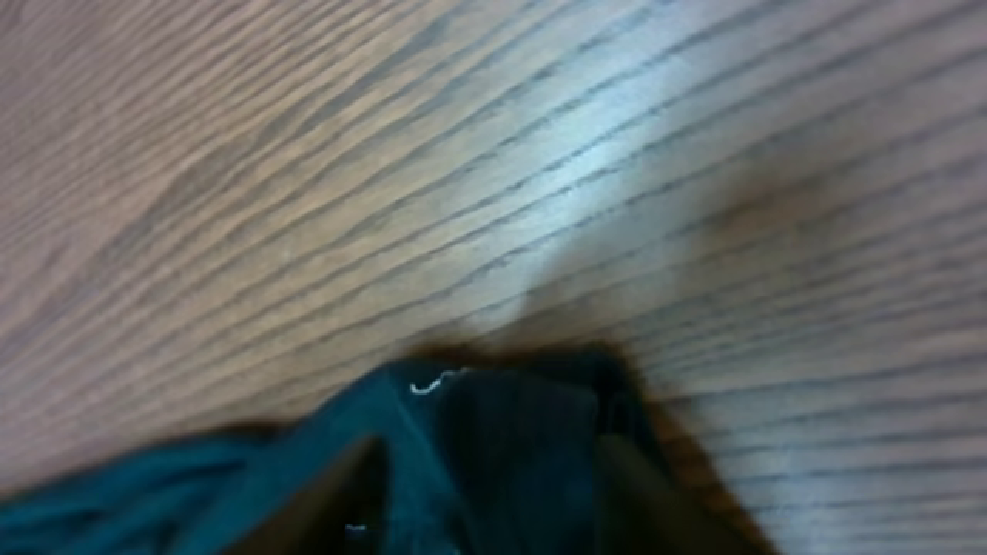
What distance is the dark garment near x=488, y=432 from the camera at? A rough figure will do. 12 cm
